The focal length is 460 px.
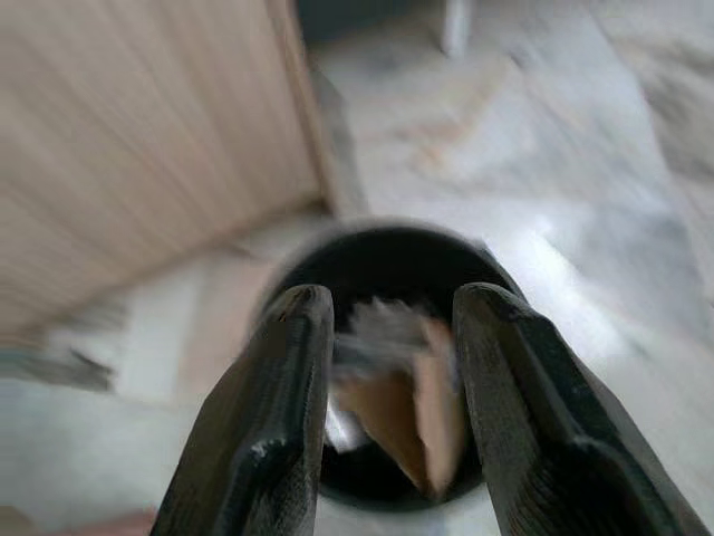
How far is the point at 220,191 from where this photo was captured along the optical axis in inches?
25.38

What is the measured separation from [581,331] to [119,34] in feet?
2.374

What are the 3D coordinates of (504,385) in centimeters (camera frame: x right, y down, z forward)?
(2.3, 1.8, 6.9)

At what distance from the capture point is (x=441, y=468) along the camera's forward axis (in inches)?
15.32

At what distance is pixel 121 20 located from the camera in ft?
1.299

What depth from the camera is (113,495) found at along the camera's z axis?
777 millimetres

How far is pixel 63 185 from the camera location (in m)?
0.513

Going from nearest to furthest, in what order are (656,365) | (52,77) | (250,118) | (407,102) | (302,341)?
(302,341)
(52,77)
(250,118)
(656,365)
(407,102)

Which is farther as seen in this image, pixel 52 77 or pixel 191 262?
pixel 191 262

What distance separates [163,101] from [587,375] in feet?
1.703

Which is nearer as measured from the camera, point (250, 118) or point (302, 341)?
point (302, 341)

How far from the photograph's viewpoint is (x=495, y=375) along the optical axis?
0.073m

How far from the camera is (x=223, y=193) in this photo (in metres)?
0.655

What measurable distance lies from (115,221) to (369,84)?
23.28 inches

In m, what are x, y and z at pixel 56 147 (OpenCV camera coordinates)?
(-0.313, -0.126, 0.470)

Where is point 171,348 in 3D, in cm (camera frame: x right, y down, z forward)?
(-32.1, 13.8, 78.1)

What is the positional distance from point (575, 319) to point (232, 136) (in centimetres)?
58.9

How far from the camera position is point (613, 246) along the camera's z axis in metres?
0.781

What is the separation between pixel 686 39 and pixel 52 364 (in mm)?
1382

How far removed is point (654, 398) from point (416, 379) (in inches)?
19.08

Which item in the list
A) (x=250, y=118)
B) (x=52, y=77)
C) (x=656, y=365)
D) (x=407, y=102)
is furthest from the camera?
(x=407, y=102)

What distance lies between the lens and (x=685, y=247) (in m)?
0.774
